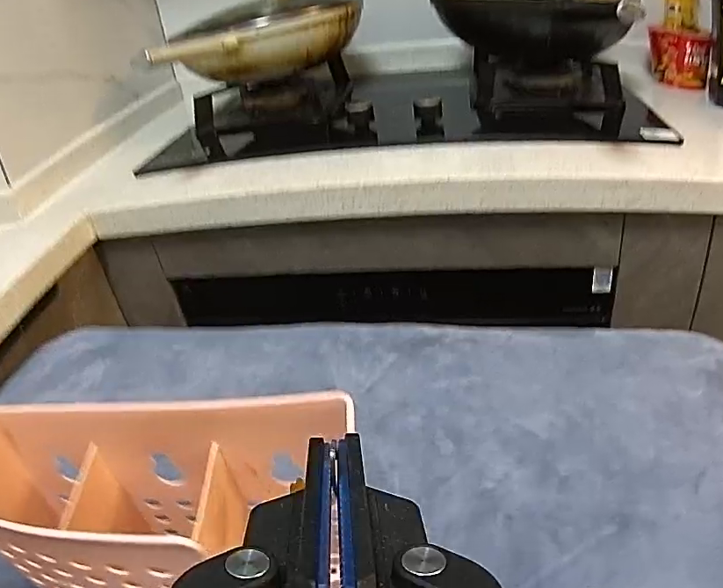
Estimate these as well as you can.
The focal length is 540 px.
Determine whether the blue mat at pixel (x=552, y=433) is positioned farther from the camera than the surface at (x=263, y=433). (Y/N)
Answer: Y.
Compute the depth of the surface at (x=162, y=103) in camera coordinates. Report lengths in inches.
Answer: 41.9 inches.
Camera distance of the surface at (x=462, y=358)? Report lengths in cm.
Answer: 42.5 centimetres.
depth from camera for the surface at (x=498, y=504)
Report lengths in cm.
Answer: 31.1 centimetres.
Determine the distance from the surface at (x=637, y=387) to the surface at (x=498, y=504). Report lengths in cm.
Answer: 15.0 centimetres.
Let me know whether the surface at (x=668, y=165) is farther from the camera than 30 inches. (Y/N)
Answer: N.
